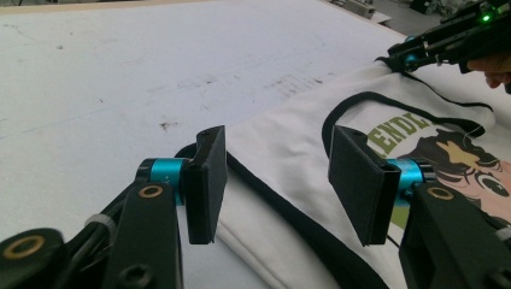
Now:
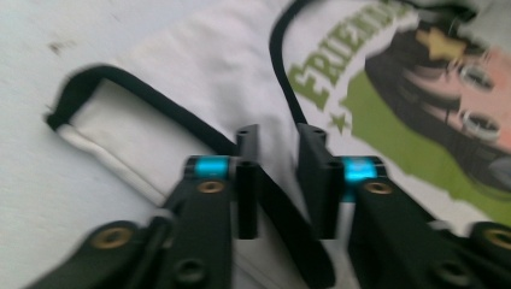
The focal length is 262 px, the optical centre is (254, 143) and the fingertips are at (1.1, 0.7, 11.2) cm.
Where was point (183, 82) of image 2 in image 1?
[257, 159]
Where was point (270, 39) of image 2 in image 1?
[322, 132]
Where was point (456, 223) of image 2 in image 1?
out of view
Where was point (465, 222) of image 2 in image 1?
out of view
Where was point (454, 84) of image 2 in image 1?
[474, 189]
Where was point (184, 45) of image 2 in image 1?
[259, 133]
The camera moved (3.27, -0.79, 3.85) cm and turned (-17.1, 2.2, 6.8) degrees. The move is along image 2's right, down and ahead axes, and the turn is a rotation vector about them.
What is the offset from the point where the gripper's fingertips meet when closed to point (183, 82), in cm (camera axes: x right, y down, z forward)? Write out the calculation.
Match in image 1: (257, 159)
Lens distortion: small
Without the rotation = (257, 159) rotated by (17.1, -2.2, -6.8) degrees = (244, 80)
Parallax in x = 244 - 183 = 61 px
Pixels from centre = 244 - 254 = -10 px
Depth = (focal length * move right - pixels from centre * move ahead) / parallax = (262 * 3.27 - (-10) * 3.85) / 61 = (856.74 - (-38.5)) / 61 = 895.24 / 61 = 14.7 cm
Right of the camera = (x - centre x) * depth / focal length = (183 - 254) * 14.7 / 262 = -4.0 cm
Down from the camera = (y - centre y) * depth / focal length = (82 - 143) * 14.7 / 262 = -3.4 cm
Offset = (right, down, depth) - fingertips = (-4.0, -3.4, 14.7) - (1.1, 0.7, 11.2) = (-5.1, -4.1, 3.5) cm
Between the fingers? no
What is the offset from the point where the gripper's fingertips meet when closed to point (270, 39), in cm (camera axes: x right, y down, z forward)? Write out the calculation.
Match in image 1: (322, 132)
Lens distortion: small
Without the rotation = (322, 132) rotated by (17.1, -2.2, -6.8) degrees = (309, 43)
Parallax in x = 309 - 270 = 39 px
Pixels from centre = 309 - 254 = 55 px
Depth = (focal length * move right - pixels from centre * move ahead) / parallax = (262 * 3.27 - 55 * 3.85) / 39 = (856.74 - 211.75) / 39 = 644.99 / 39 = 16.5 cm
Right of the camera = (x - centre x) * depth / focal length = (270 - 254) * 16.5 / 262 = 1.0 cm
Down from the camera = (y - centre y) * depth / focal length = (39 - 143) * 16.5 / 262 = -6.5 cm
Offset = (right, down, depth) - fingertips = (1.0, -6.5, 16.5) - (1.1, 0.7, 11.2) = (-0.1, -7.2, 5.3) cm
Between the fingers? no
